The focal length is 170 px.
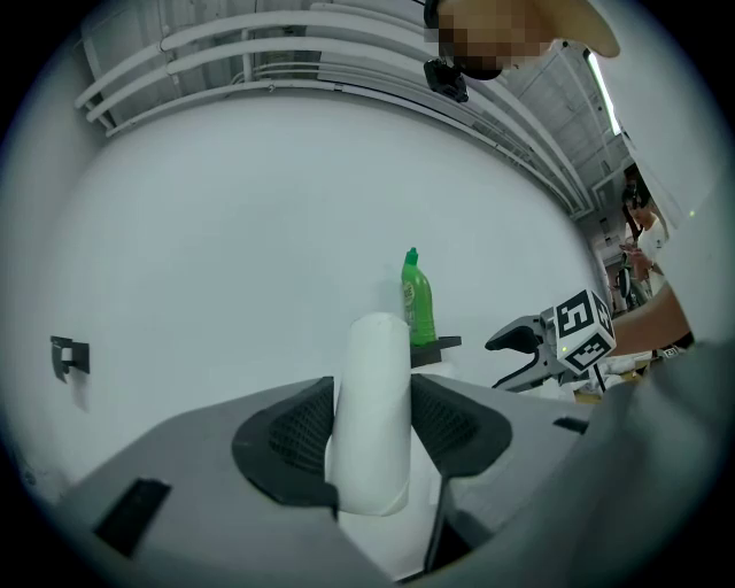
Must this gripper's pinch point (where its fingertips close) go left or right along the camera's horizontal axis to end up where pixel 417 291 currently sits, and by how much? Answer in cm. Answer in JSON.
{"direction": "right", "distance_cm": 10.0}

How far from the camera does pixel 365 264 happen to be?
45.4cm

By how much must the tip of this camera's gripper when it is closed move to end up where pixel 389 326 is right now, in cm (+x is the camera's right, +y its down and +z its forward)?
(0.6, -3.0, 0.6)

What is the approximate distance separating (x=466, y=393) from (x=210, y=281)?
50.8cm

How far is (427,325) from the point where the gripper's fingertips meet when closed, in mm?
277

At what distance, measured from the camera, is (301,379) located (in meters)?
0.339

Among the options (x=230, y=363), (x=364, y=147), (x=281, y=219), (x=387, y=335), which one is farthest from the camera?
(x=364, y=147)

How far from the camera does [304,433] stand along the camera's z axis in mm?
74

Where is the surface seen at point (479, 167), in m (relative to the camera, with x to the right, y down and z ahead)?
(0.732, -0.828, 0.881)

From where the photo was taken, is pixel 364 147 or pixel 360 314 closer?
pixel 360 314

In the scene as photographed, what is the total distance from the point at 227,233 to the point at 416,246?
0.540 metres

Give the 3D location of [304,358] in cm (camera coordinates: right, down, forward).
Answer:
(-14.1, 14.8, 35.3)

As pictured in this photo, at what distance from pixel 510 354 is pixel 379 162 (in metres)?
0.894

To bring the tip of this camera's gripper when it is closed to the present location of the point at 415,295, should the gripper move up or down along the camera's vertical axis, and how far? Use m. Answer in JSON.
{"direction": "up", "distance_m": 0.045}

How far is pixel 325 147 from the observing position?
1.793ft

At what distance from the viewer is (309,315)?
0.381 m

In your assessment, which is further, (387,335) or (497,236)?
(497,236)

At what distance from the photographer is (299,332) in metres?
0.364

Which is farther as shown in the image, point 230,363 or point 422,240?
point 422,240

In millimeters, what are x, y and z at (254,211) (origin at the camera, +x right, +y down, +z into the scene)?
(-319, -223, 405)

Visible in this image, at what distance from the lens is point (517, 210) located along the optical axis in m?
0.859

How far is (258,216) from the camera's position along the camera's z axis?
0.406m

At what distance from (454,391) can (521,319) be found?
282mm

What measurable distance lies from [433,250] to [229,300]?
0.587 metres

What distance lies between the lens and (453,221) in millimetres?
605

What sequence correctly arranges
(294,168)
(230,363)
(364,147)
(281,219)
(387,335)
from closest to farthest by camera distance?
(387,335)
(230,363)
(281,219)
(294,168)
(364,147)

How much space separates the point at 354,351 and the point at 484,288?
24.21 inches
